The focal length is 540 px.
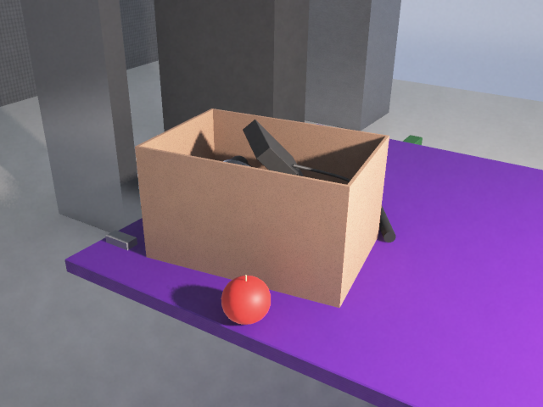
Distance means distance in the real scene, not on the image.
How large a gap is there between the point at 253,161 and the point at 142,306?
1104 millimetres

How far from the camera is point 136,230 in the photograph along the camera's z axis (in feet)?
3.657

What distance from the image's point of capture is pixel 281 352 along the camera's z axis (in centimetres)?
79.5

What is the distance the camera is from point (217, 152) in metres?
1.170

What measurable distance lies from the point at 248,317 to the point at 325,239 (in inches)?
6.64

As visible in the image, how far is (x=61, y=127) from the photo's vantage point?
243.0 cm

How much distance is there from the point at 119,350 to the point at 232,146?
39.48 inches

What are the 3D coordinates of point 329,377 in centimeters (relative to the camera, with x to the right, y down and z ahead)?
(8.3, 24.8, 76.1)

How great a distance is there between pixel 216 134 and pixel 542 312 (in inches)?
28.06

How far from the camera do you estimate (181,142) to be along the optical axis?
1.048 metres

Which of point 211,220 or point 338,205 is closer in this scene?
point 338,205

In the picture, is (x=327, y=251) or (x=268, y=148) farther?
(x=268, y=148)

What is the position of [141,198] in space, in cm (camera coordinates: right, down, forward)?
(-23.1, -0.8, 96.7)

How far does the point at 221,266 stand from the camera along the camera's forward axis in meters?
0.955

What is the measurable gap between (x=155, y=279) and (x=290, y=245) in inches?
10.10

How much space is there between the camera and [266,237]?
88.8cm

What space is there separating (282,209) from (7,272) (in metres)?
1.777

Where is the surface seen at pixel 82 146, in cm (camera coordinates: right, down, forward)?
(-82.6, -25.1, 240.0)

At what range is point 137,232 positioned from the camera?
110.5cm

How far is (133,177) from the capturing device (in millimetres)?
2418
